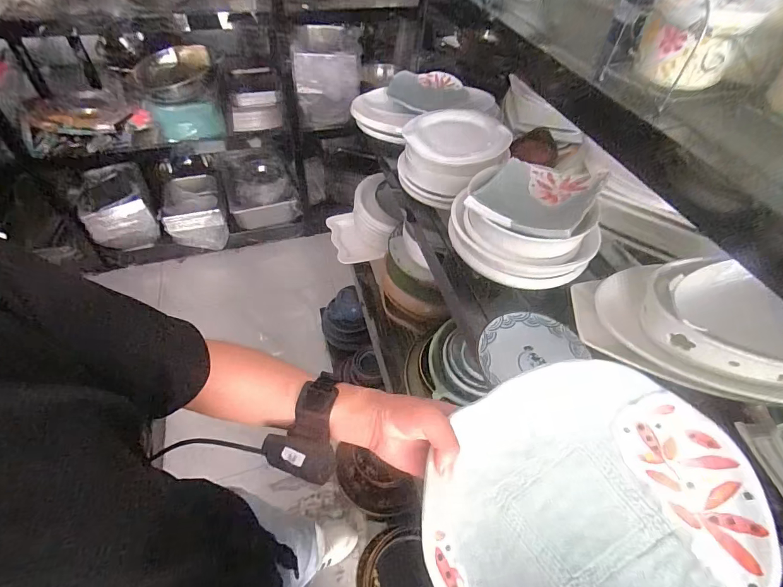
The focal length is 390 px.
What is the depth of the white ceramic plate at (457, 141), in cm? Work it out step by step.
Opposite edges: (403, 136), (512, 136)
True size ≈ 22.5 cm
Apparent size = 512 - 403 = 109 px
Depth = focal length × true size / apparent size = 390 × 22.5 / 109 = 80.5 cm
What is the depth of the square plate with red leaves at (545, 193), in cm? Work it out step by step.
Opposite edges: (471, 190), (590, 209)
True size ≈ 19.8 cm
Apparent size = √((590 - 471)² + (209 - 190)²) = 121 px
Depth = focal length × true size / apparent size = 390 × 19.8 / 121 = 63.8 cm
